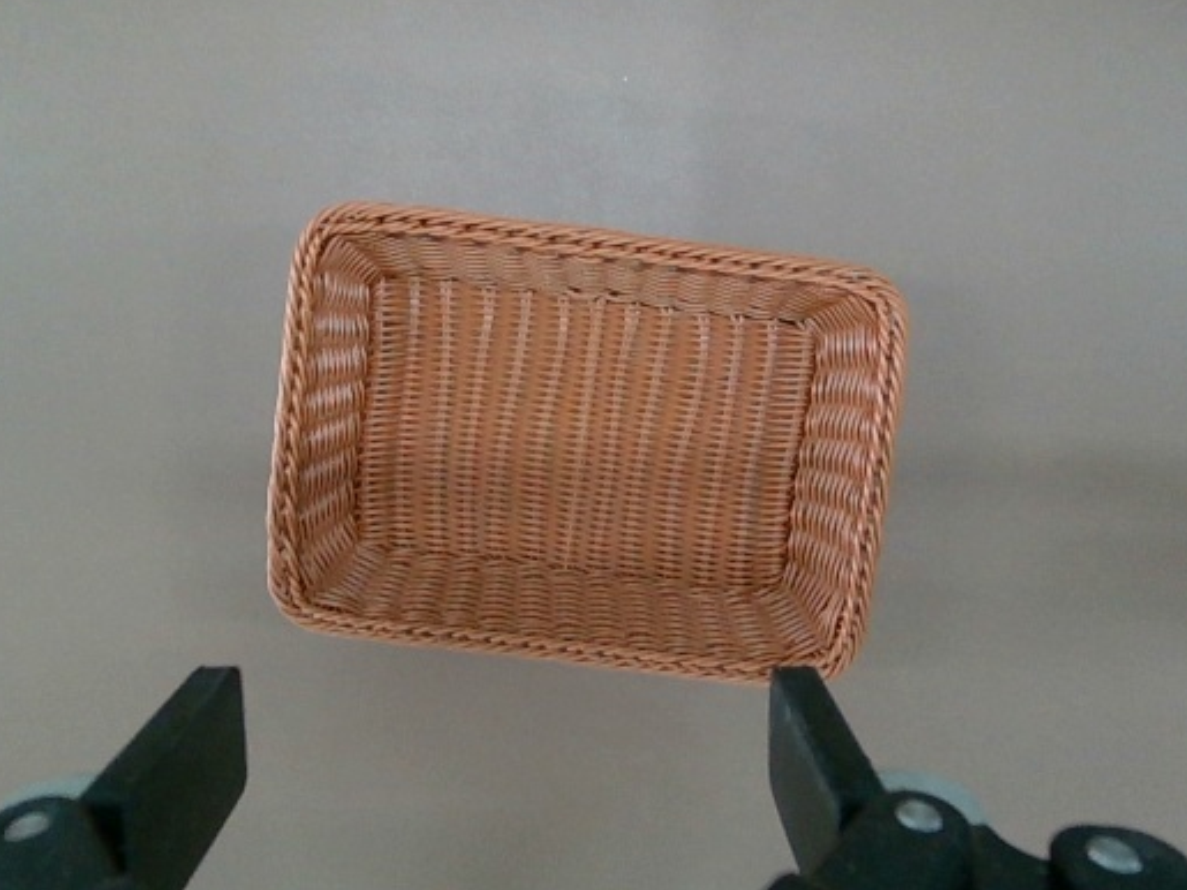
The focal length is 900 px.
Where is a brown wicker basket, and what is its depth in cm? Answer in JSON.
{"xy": [575, 443], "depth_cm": 55.8}
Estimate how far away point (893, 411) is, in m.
0.493
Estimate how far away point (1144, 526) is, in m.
0.571
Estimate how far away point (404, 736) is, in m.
0.578
